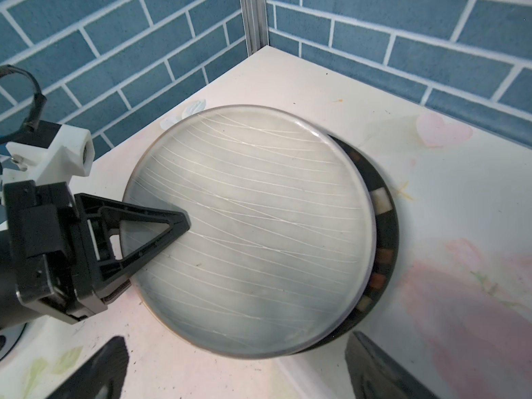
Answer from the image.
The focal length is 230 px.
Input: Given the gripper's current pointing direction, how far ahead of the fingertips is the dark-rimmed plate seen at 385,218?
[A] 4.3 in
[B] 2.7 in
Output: [A]
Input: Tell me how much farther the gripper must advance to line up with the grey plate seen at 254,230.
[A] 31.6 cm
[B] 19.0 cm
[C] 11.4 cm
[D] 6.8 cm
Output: [C]
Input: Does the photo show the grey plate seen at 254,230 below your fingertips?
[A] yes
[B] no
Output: [B]
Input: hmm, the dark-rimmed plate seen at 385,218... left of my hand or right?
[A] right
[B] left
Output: [A]
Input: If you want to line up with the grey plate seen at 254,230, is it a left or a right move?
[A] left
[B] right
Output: [B]
